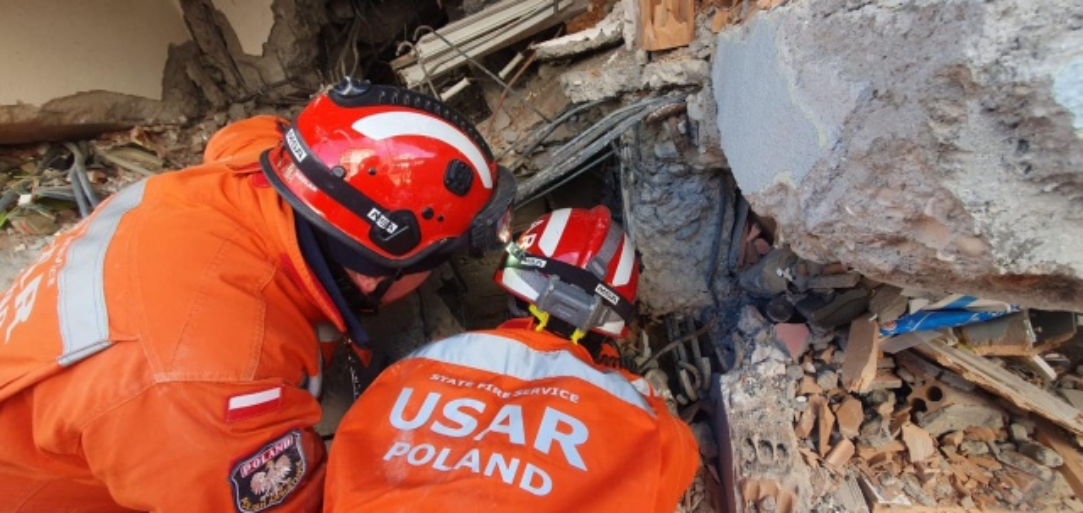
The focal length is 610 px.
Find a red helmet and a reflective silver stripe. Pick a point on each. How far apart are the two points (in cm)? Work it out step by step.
Red helmet: at (393, 176), depth ≈ 77.8 cm
Reflective silver stripe: at (527, 363), depth ≈ 86.3 cm
Offset across the image ≈ 30.2 cm
Depth offset = 86.3 - 77.8 = 8.5 cm
Straight-line distance = sqrt(offset across the image^2 + depth offset^2) = sqrt(30.2^2 + 8.5^2) = 31.4 cm
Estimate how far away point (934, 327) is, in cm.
75.9
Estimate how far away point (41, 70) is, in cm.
117.3
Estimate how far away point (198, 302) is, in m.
0.699
